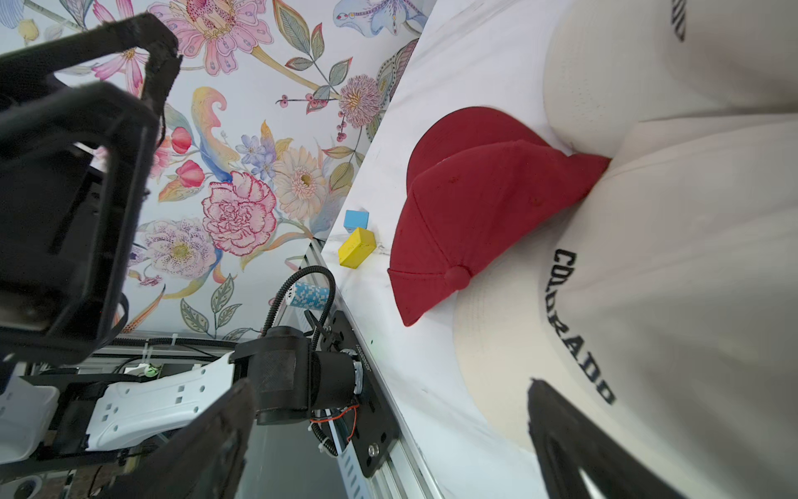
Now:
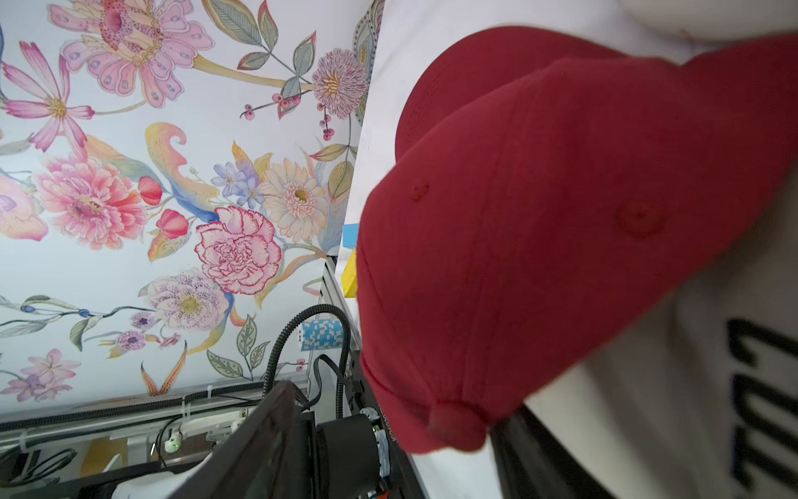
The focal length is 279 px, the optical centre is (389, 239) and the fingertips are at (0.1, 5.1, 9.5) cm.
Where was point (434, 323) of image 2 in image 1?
[457, 234]
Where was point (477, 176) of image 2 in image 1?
[482, 180]
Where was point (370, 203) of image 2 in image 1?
[422, 180]
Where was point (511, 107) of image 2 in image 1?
[498, 154]
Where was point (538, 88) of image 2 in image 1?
[511, 149]
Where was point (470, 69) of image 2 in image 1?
[472, 128]
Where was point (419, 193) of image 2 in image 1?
[453, 179]
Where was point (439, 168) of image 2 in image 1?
[465, 174]
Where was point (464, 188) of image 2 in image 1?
[476, 184]
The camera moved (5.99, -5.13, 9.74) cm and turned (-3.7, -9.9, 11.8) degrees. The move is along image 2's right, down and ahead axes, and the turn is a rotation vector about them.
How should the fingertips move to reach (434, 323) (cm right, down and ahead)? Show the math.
In image 1: (457, 234)
Lens distortion: small
Corrected for the turn = (457, 234) rotated by (3.7, 9.9, -11.8) degrees = (506, 195)
Parallax in y = 195 − 323 = -128 px
Pixels from centre = 195 − 239 = -44 px
Depth = (focal length × move down − pixels from centre × move ahead) / parallax = (279 × (-5.13) − (-44) × 9.74) / (-128) = (-1431.27 − (-428.56)) / (-128) = -1002.71 / (-128) = 7.8 cm
Right of the camera ≈ 1.2 cm
Down from the camera ≈ 2.2 cm
From the fingertips = (right, down, depth) − fingertips = (1.2, 2.2, 7.8) − (0.1, 5.1, 9.5) = (1.1, -2.9, -1.7) cm
Between the fingers? no
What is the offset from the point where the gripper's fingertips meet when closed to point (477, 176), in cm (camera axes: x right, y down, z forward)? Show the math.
In image 1: (482, 180)
Lens distortion: small, but non-square pixels can throw off triangulation
Depth ≈ 7.8 cm
Right of the camera ≈ 2.5 cm
Down from the camera ≈ -1.6 cm
From the fingertips = (right, down, depth) − fingertips = (2.5, -1.6, 7.8) − (0.1, 5.1, 9.5) = (2.4, -6.7, -1.7) cm
Between the fingers? no
